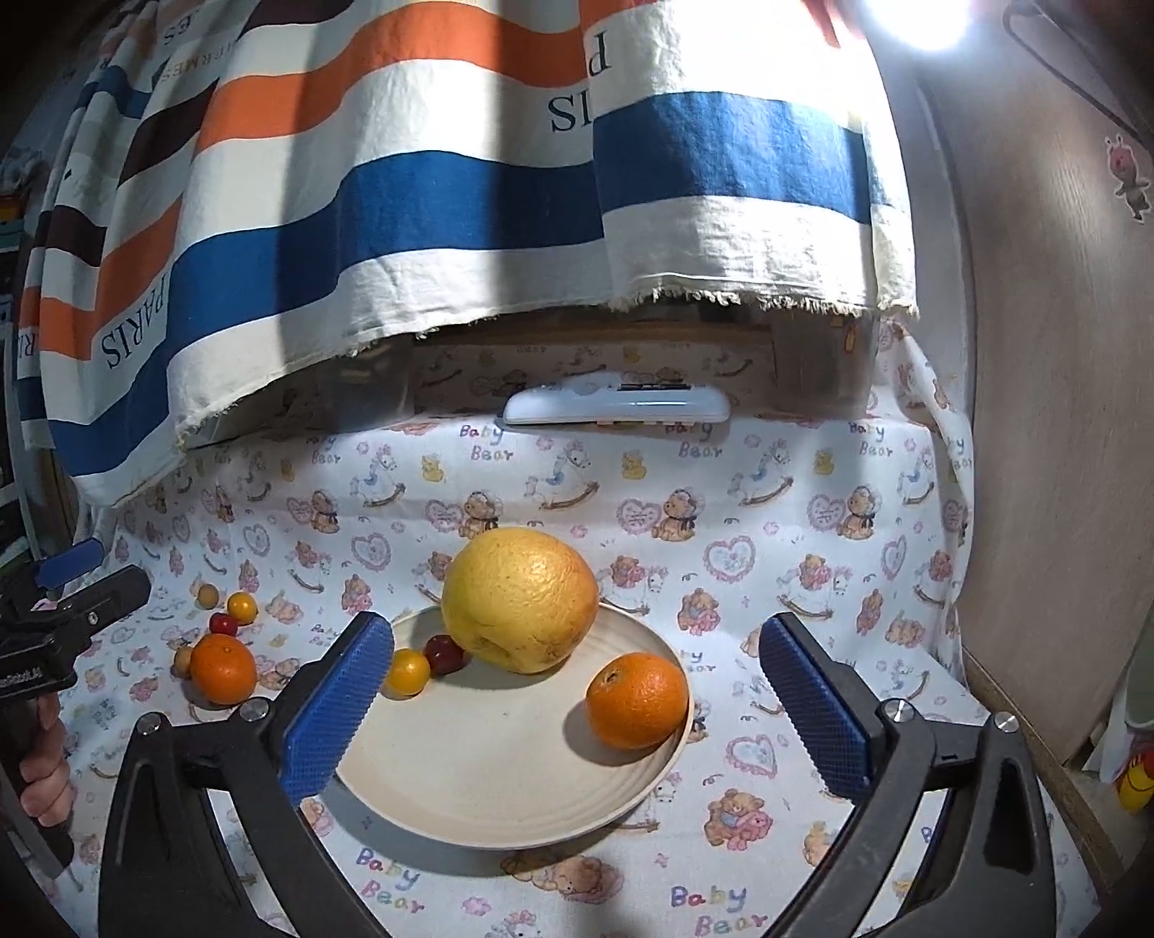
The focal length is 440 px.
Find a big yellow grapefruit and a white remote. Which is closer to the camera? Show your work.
Big yellow grapefruit: pixel (518, 600), depth ≈ 21.9 cm
White remote: pixel (603, 395), depth ≈ 26.5 cm
Comparison: 21.9 < 26.5
Closer: big yellow grapefruit
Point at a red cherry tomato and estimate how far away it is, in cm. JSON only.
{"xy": [222, 623], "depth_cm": 25.7}
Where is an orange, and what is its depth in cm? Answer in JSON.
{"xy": [639, 698], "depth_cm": 18.1}
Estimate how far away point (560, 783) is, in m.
0.174
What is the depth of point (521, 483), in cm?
28.7
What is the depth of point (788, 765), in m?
0.182
